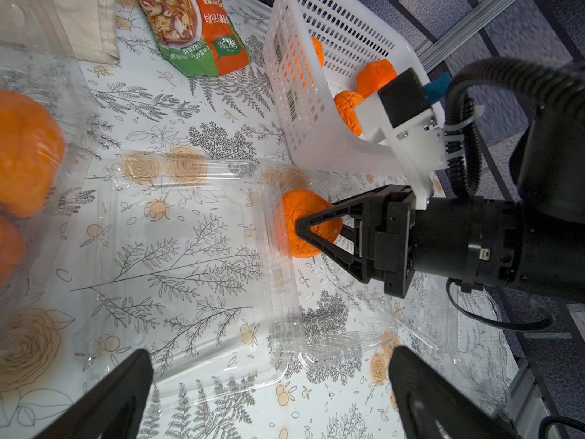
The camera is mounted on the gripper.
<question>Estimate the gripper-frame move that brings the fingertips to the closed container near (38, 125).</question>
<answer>That's 121 mm to the left, 70 mm up and 74 mm forward.</answer>
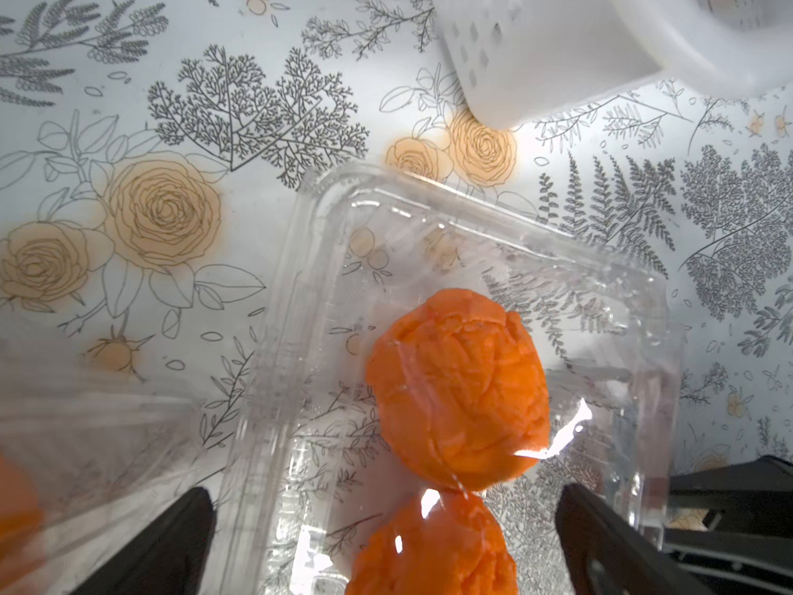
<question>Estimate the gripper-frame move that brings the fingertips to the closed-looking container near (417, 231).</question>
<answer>That's 17 mm to the right, 39 mm up and 98 mm forward.</answer>
